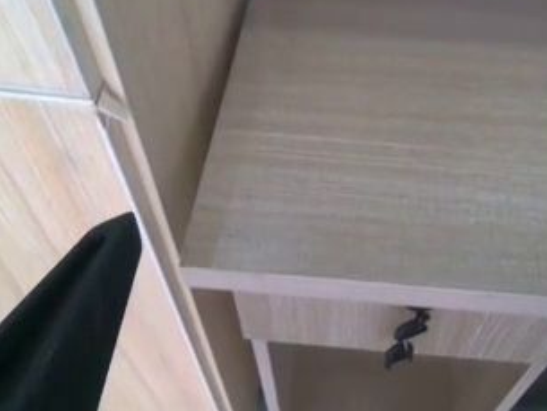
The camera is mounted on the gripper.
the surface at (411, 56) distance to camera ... 536 mm.
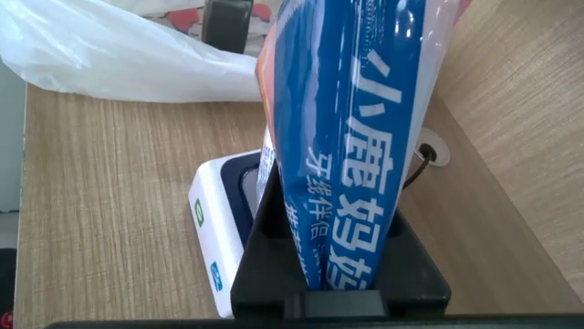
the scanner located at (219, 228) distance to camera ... 174 mm.
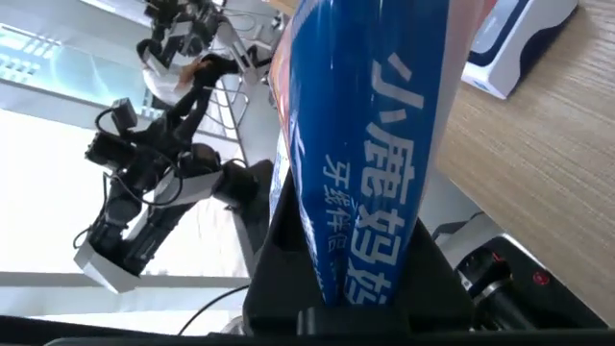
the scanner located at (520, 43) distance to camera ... 311 mm.
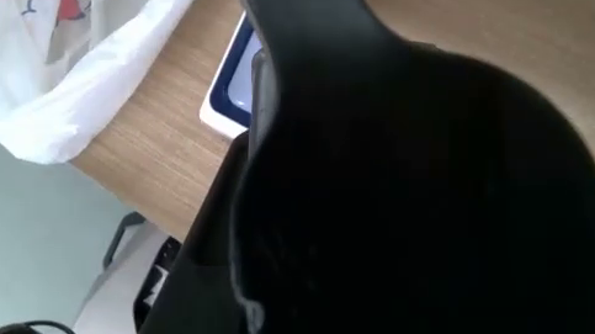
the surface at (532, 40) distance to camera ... 327 mm.
